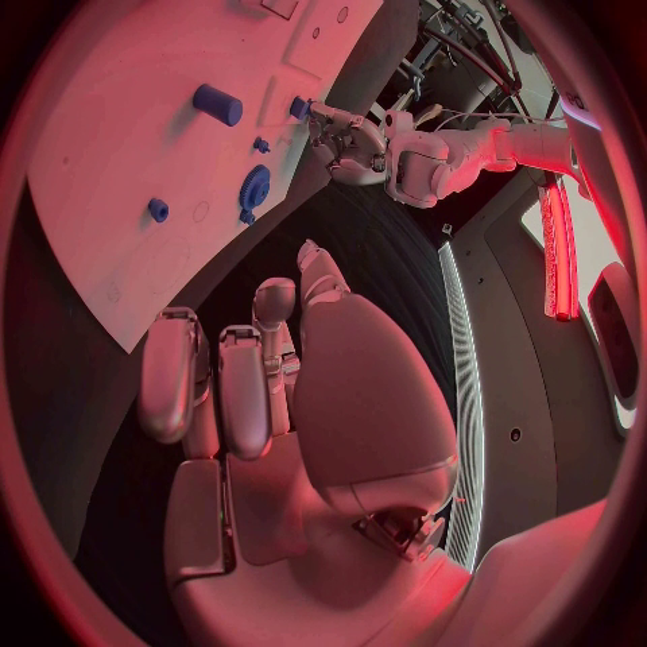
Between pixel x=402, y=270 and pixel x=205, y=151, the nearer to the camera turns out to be pixel x=205, y=151.
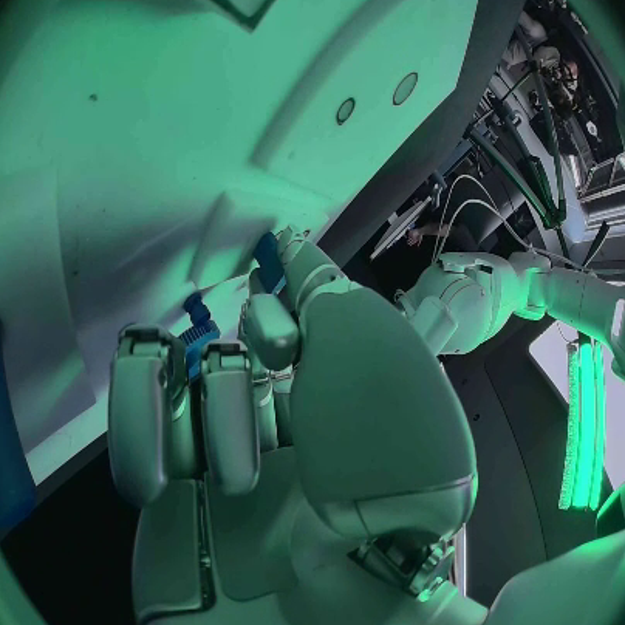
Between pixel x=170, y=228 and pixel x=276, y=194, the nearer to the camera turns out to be pixel x=170, y=228.
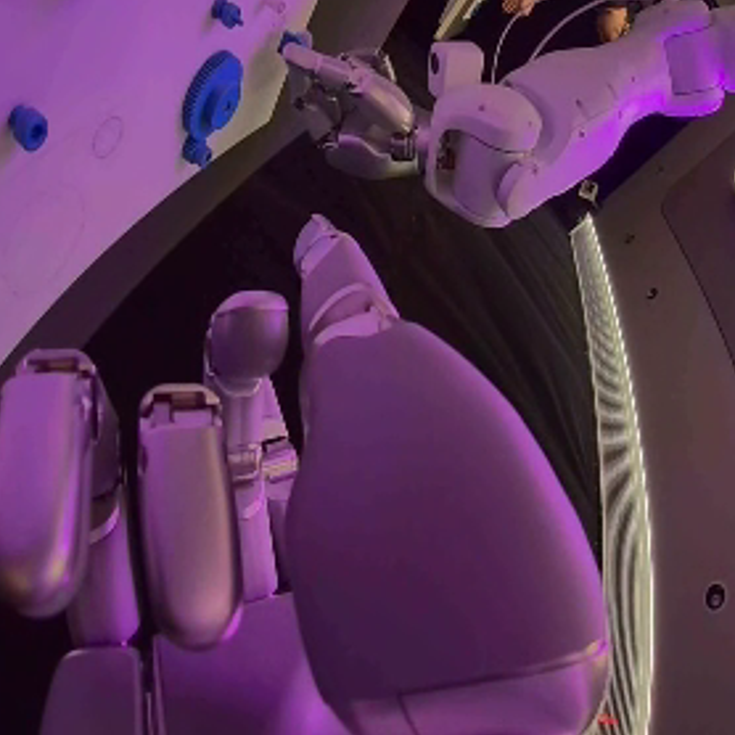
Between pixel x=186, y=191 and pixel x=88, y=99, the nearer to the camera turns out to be pixel x=88, y=99.
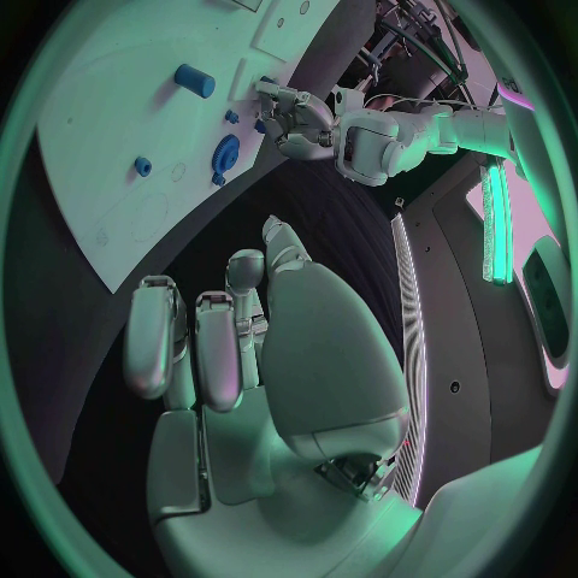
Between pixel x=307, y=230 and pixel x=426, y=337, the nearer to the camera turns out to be pixel x=307, y=230.
